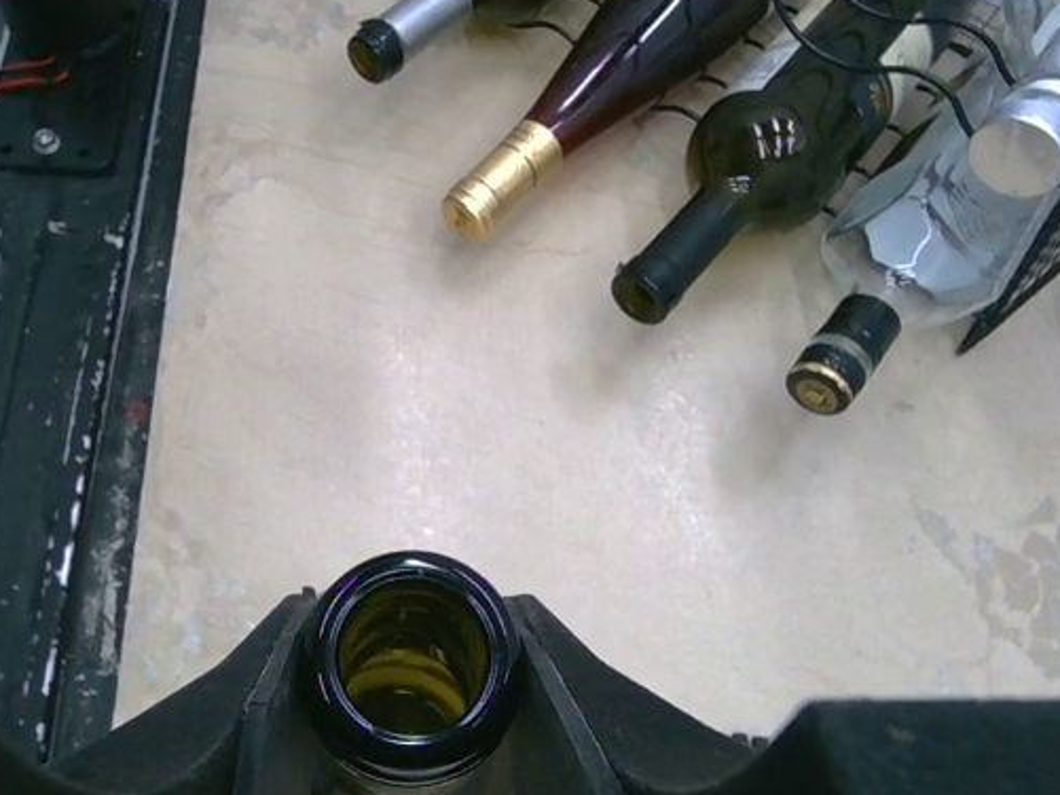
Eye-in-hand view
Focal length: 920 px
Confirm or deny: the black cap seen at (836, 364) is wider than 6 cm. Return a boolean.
False
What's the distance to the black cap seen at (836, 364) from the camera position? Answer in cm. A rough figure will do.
About 39 cm.
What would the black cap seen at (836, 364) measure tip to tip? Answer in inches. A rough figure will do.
About 2 in.
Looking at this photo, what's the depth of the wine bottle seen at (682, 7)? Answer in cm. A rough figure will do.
About 48 cm.
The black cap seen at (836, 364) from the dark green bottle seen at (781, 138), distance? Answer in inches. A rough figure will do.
About 5 in.
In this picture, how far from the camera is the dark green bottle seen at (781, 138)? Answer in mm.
About 430 mm.
